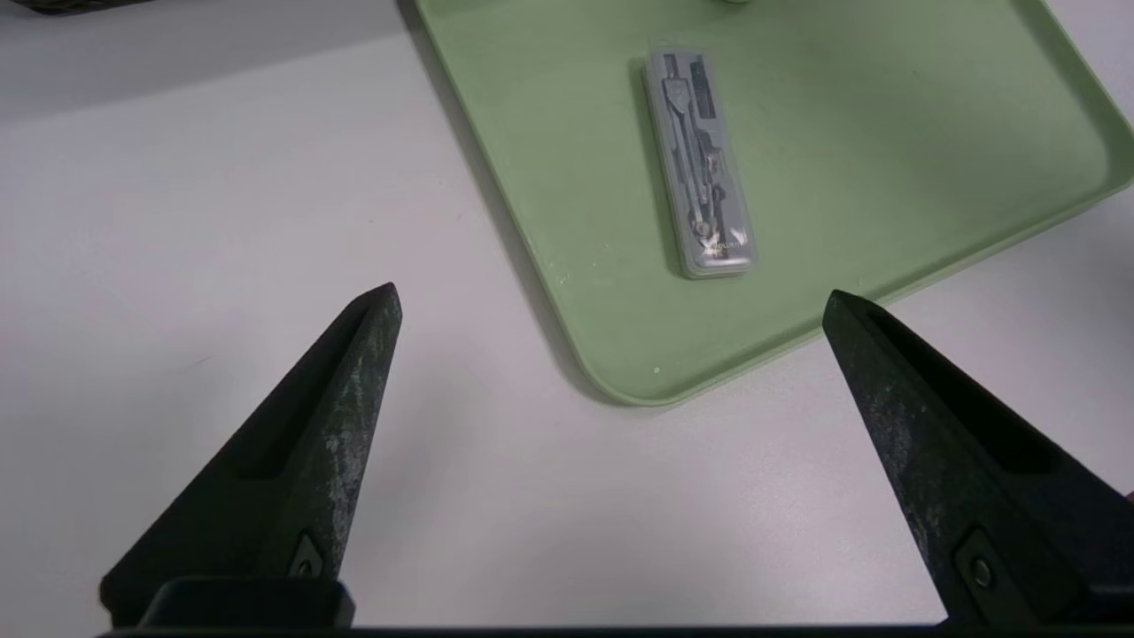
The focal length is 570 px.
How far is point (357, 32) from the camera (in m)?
0.282
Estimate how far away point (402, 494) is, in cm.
23.1
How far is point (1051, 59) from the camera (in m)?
0.363
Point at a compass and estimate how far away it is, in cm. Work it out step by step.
Location: (699, 164)
Opposite edges: (662, 167), (732, 152)
Size in the image = √((732 − 662)² + (167 − 152)²) = 72 px
True size ≈ 3.7 cm
Distance from the camera = focal length × true size ÷ size in the image = 570 × 3.7 ÷ 72 = 29.3 cm
